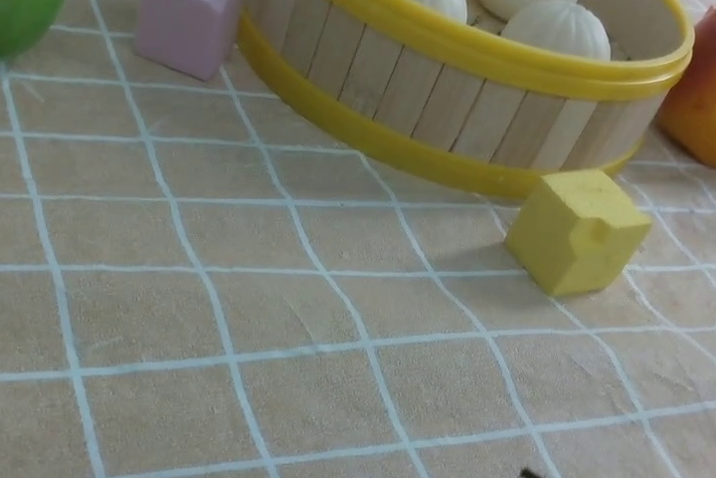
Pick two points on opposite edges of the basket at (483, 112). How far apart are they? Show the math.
Real size: about 17.7 cm
Edges: (264, 80), (676, 80)
Size in the image = 676 - 264 = 412 px
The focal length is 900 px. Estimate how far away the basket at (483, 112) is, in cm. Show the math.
Distance from the camera = focal length * real size / size in the image = 900 * 17.7 / 412 = 38.7 cm
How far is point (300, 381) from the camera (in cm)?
28.2
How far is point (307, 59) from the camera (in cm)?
38.0
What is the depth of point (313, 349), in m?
0.293
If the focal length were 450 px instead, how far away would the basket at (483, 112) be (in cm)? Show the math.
Distance from the camera = focal length * real size / size in the image = 450 * 17.7 / 412 = 19.3 cm
